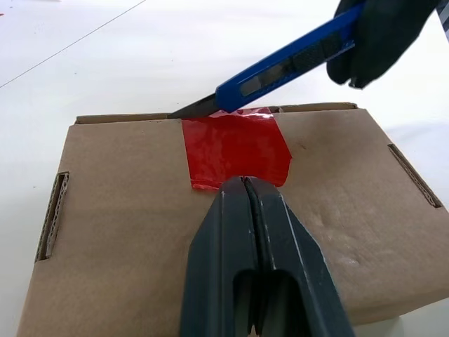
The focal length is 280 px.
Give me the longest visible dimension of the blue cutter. about 3.4 inches
